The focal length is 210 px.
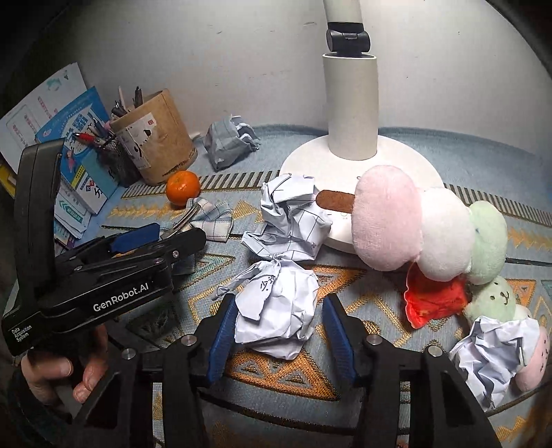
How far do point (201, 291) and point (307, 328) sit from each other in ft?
0.308

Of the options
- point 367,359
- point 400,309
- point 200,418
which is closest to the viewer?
point 200,418

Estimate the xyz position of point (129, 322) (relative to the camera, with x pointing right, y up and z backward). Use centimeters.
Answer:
(-13.9, -7.2, -15.3)

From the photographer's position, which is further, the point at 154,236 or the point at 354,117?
the point at 154,236

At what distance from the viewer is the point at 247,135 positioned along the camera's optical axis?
0.226 m

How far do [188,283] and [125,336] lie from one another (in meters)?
0.086

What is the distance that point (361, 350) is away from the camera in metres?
0.072

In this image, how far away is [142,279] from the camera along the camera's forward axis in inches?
3.78

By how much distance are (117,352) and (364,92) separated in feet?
1.021

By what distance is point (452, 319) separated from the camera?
4.07 inches

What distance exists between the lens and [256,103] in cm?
23.2

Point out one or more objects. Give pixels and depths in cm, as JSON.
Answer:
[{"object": "crumpled paper ball", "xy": [276, 307], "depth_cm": 9.5}]

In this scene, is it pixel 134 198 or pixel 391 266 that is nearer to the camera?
pixel 391 266

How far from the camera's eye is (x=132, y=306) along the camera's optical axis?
0.297ft

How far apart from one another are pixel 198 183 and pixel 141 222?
9.6 cm

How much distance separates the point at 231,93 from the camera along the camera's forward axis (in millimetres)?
223

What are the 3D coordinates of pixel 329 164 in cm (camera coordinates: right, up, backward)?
(4.7, 7.4, -18.5)

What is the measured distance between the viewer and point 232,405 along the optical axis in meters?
0.106
